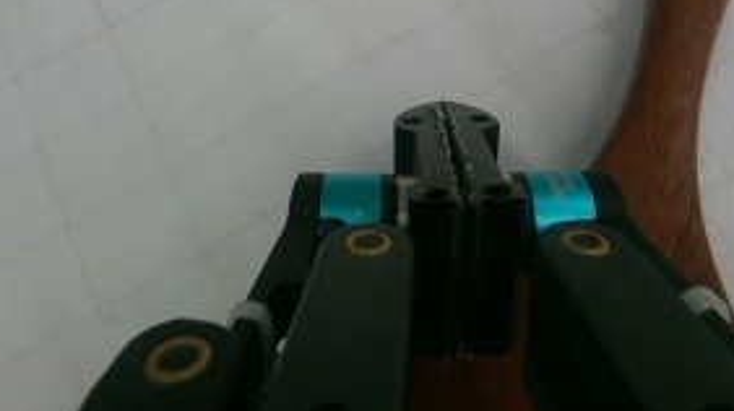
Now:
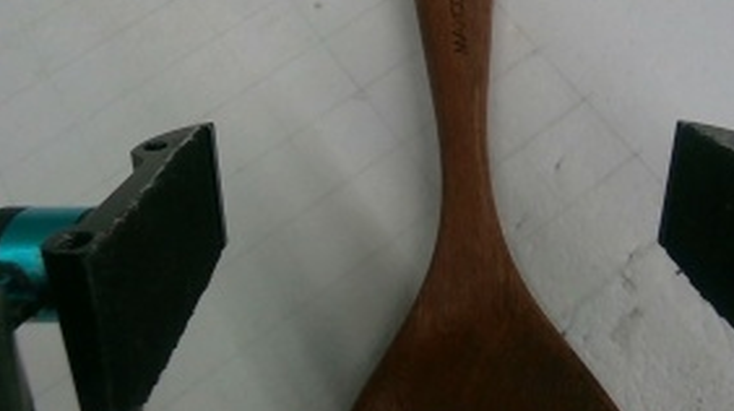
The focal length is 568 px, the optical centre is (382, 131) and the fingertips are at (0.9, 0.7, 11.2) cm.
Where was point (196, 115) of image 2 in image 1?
[387, 37]
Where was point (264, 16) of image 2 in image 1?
out of view
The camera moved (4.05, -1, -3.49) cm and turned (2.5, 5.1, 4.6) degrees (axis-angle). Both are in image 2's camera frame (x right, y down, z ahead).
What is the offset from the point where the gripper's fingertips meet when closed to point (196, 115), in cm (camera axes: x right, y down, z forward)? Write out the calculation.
Same point in image 1: (387, 37)
Lens distortion: small
With the camera's turn undone = (387, 37) rotated by (-2.5, -5.1, -4.6) degrees = (330, 64)
Parallax in x = 330 - 196 = 134 px
Pixels from centre = 330 - 382 = -52 px
Depth = (focal length * move right - pixels from centre * move ahead) / parallax = (568 * 4.05 - (-52) * (-3.49)) / 134 = (2300.4 - 181.48) / 134 = 2118.92 / 134 = 15.8 cm
Right of the camera = (x - centre x) * depth / focal length = (196 - 382) * 15.8 / 568 = -5.2 cm
Down from the camera = (y - centre y) * depth / focal length = (115 - 131) * 15.8 / 568 = -0.4 cm
From the fingertips = (right, down, depth) - fingertips = (-5.2, -0.4, 15.8) - (0.9, 0.7, 11.2) = (-6.1, -1.1, 4.6) cm
Between the fingers? no
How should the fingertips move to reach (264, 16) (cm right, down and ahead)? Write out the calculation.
Same point in image 1: out of view, so can't triangulate
Depth by eye ≈ 16.8 cm
Right of the camera = (x - centre x) * depth / focal length = (264 - 382) * 16.8 / 568 = -3.5 cm
Down from the camera = (y - centre y) * depth / focal length = (16 - 131) * 16.8 / 568 = -3.4 cm
From the fingertips = (right, down, depth) - fingertips = (-3.5, -3.4, 16.8) - (0.9, 0.7, 11.2) = (-4.4, -4.1, 5.6) cm
Between the fingers? no
